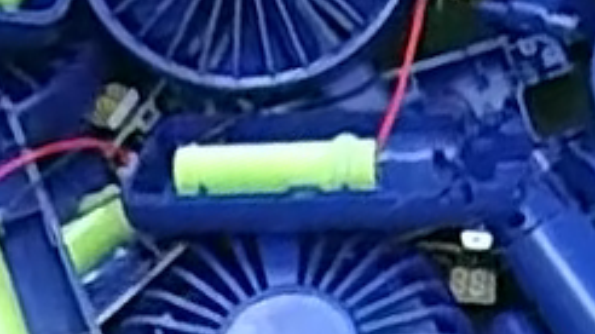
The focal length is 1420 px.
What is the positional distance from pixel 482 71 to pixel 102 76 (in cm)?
10.3

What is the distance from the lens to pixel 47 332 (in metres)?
0.358

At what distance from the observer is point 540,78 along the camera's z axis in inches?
15.40

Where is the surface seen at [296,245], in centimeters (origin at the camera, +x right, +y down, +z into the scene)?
(0.0, 1.8, 33.4)

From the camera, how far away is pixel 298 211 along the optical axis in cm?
32.6

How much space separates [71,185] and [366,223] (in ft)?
0.315

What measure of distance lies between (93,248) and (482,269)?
0.104 meters

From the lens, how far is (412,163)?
0.353 metres

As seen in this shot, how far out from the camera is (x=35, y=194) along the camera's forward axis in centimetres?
35.4

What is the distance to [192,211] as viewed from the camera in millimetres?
328

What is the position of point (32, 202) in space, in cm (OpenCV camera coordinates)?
(-6.4, 0.9, 35.7)

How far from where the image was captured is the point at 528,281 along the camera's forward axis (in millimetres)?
329

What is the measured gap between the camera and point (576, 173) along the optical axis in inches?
14.12

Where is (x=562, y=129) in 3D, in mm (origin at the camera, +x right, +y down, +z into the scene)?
(73, -10, 386)

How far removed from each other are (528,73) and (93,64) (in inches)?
4.63

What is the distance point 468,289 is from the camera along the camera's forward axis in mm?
354
